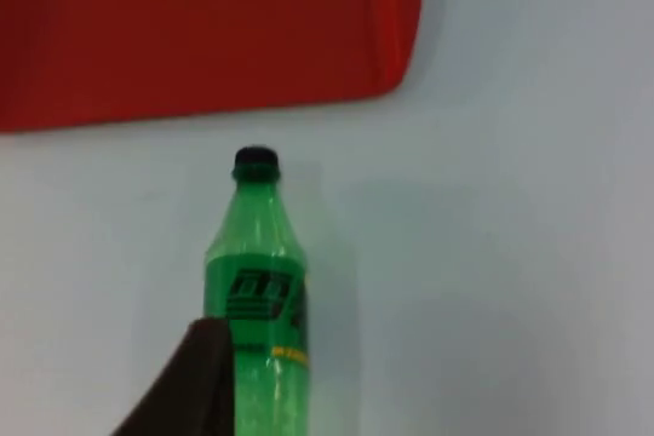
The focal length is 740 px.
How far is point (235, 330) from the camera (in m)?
0.388
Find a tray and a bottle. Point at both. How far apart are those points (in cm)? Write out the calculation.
Tray: at (284, 5), depth ≈ 58.0 cm
Bottle: at (257, 260), depth ≈ 40.7 cm
Difference in the image plane ≈ 18.0 cm
Depth difference = 58.0 - 40.7 = 17.3 cm
Total distance = sqrt(difference in the image plane^2 + depth difference^2) = sqrt(18.0^2 + 17.3^2) = 25.0 cm
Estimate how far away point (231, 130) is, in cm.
52.9
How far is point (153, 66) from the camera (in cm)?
56.6
